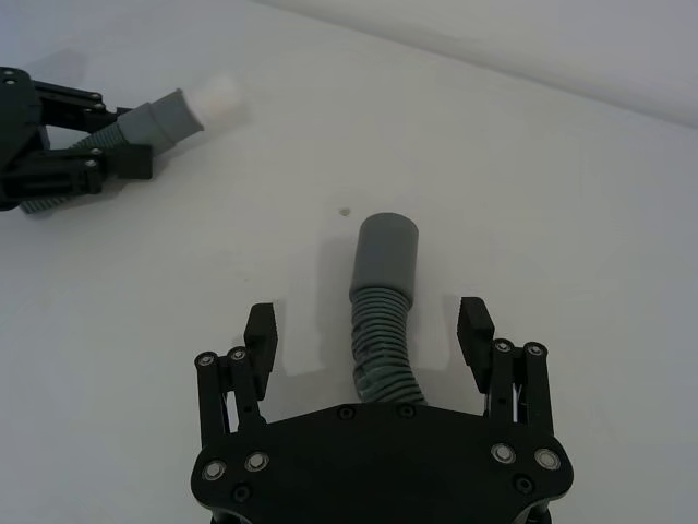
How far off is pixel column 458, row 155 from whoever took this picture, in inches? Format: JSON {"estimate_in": 9.1}
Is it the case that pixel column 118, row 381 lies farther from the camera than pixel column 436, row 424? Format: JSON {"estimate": true}
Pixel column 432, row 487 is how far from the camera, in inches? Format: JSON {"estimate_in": 3.9}
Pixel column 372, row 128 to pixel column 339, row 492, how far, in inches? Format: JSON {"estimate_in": 7.7}
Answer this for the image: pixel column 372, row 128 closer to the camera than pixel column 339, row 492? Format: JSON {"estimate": false}
